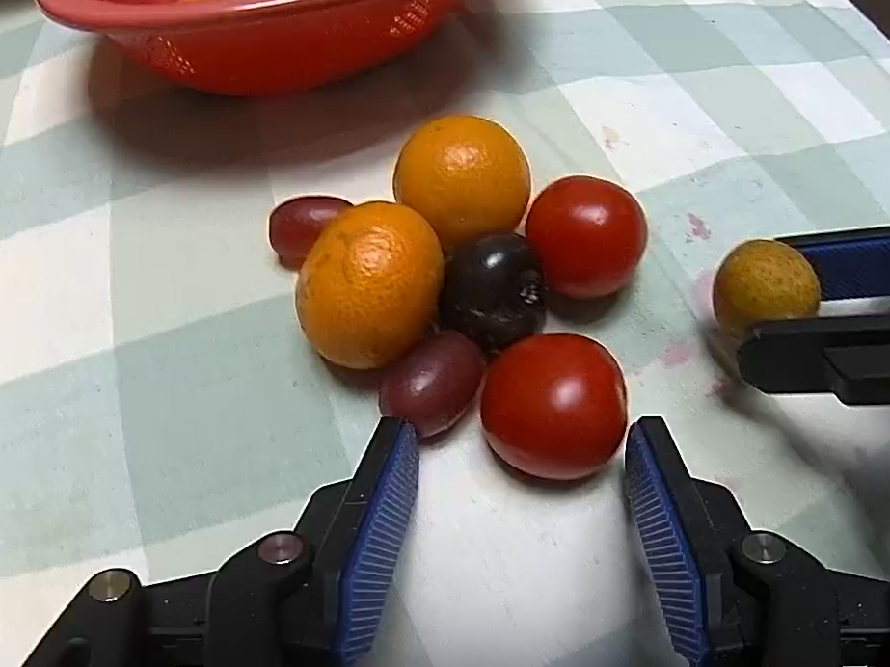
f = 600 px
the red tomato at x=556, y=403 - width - 1.2 in.
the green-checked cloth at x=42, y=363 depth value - 4.8 in.
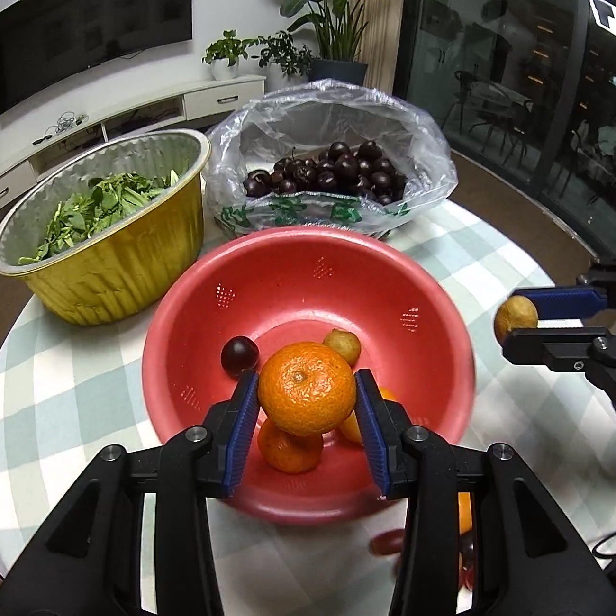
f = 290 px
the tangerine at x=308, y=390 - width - 1.5 in.
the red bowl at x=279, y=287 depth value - 9.2 in.
